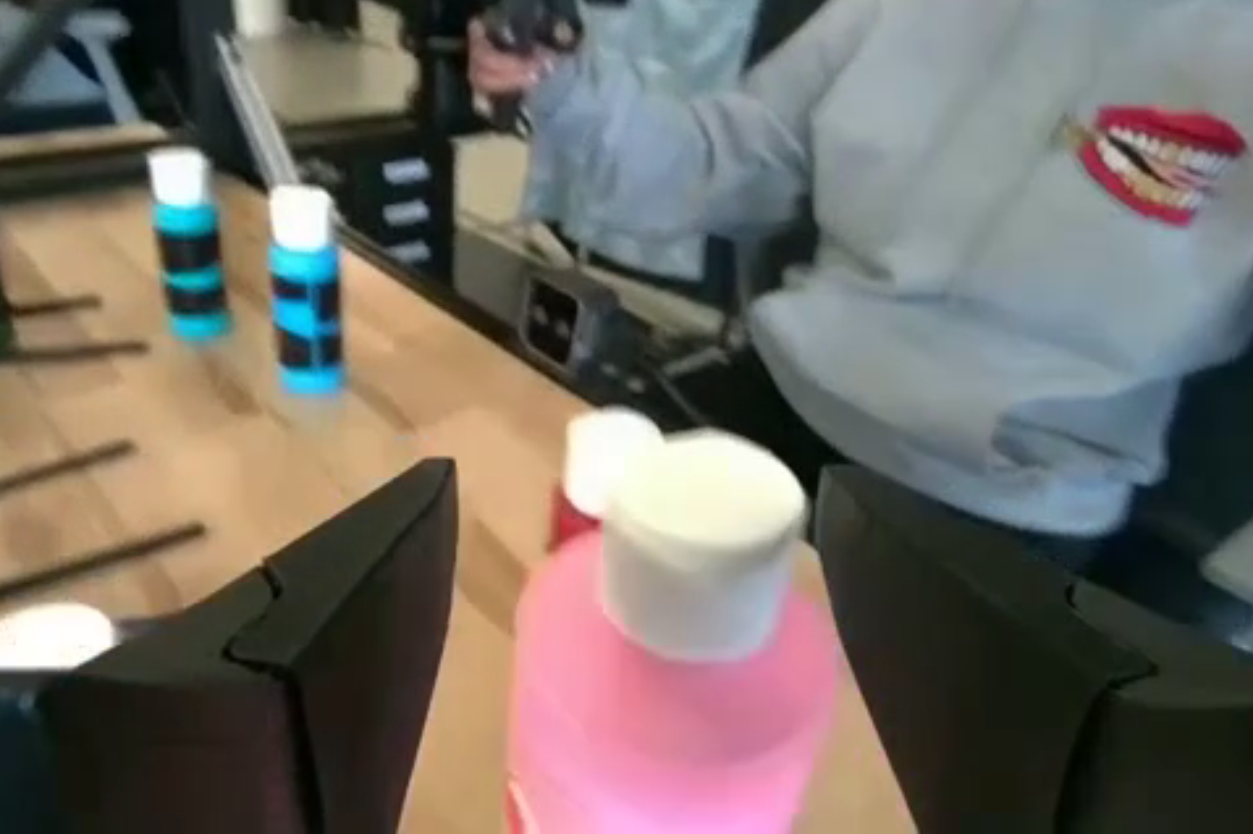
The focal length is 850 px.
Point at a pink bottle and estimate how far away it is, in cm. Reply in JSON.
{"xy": [661, 756], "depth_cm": 11.1}
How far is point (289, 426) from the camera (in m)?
0.41
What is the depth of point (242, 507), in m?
0.35
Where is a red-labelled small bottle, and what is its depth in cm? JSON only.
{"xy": [609, 436], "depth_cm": 24.4}
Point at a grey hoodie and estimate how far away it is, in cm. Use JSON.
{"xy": [1028, 111], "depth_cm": 58.7}
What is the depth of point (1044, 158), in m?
0.58
